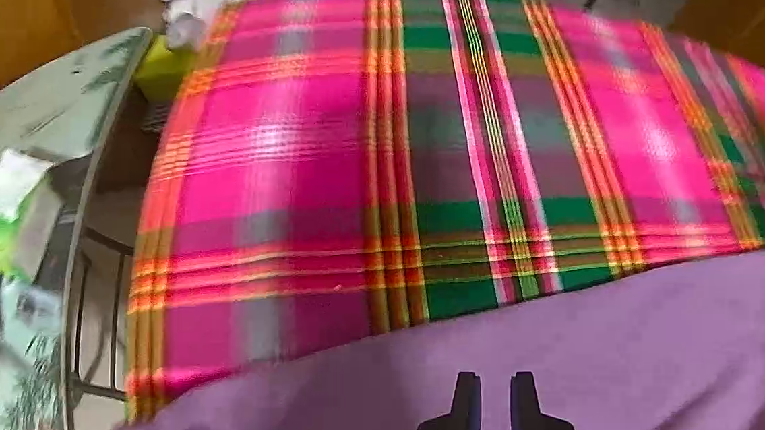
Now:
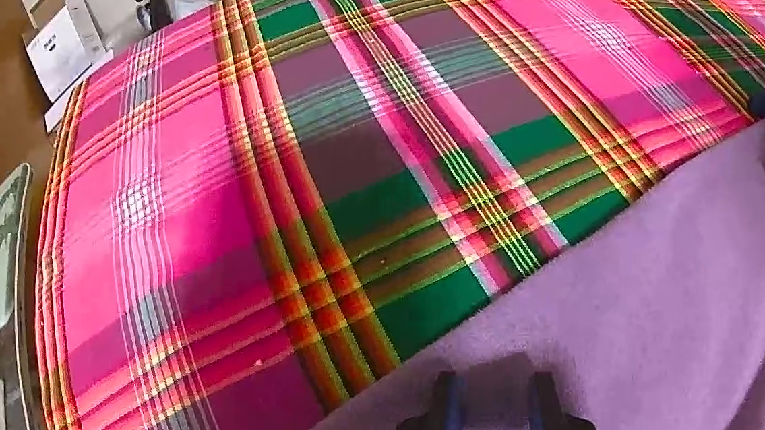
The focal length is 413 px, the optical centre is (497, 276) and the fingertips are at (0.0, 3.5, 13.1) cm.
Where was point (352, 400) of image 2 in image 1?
[391, 333]
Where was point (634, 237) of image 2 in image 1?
[605, 301]
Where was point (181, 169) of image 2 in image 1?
[316, 129]
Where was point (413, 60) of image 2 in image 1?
[508, 115]
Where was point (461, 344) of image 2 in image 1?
[470, 324]
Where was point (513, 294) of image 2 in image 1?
[515, 308]
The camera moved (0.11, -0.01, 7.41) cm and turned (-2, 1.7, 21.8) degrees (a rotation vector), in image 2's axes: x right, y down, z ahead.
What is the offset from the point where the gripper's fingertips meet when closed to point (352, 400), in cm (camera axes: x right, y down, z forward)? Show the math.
Same point in image 1: (391, 333)
Lens distortion: too large to triangulate
Estimated depth ≈ 11.5 cm
Right of the camera ≈ -4.4 cm
Down from the camera ≈ 3.7 cm
From the fingertips = (right, down, depth) - fingertips = (-4.4, 3.7, 11.5) - (0.0, 3.5, 13.1) = (-4.4, 0.2, -1.6) cm
Would closing now pinch that exact spot? maybe
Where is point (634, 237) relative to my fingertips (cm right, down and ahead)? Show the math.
Same point in image 1: (605, 301)
Lens distortion: small
With the camera's turn undone = (605, 301) rotated by (2, -1.7, -21.8) degrees = (591, 247)
Shift in x = 591 - 634 = -43 px
Pixels from centre = 591 - 497 = 94 px
Depth = (focal length · move right - pixels from centre · move ahead) / shift = (413 · 0.11 - 94 · 7.41) / (-43) = (45.43 - 696.54) / (-43) = -651.11 / (-43) = 15.1 cm
Right of the camera ≈ 5.3 cm
Down from the camera ≈ -1.5 cm
From the fingertips = (right, down, depth) - fingertips = (5.3, -1.5, 15.1) - (0.0, 3.5, 13.1) = (5.3, -5.0, 2.0) cm
Would closing now pinch that exact spot? no
